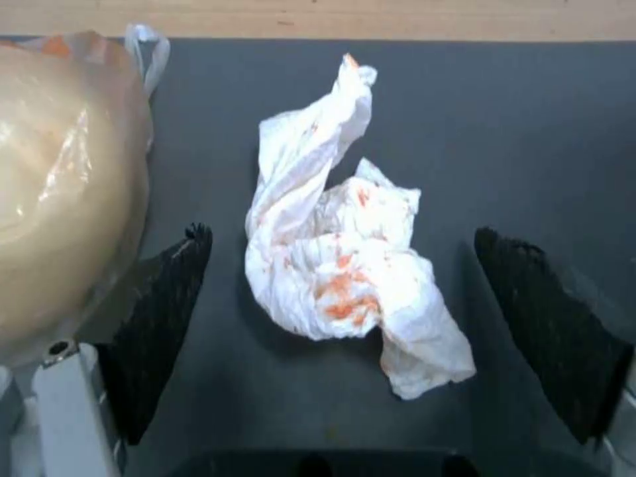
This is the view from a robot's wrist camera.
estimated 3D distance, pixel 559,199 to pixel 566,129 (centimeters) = 4
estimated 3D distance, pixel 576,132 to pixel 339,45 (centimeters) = 12
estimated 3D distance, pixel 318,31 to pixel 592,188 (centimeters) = 15
